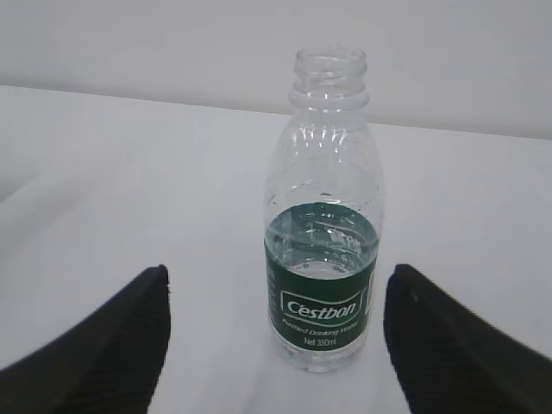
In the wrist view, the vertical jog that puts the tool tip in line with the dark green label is 7.1 cm down.
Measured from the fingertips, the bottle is 7.2 cm away.
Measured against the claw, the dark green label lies right.
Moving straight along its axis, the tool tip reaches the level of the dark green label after 6.7 cm.
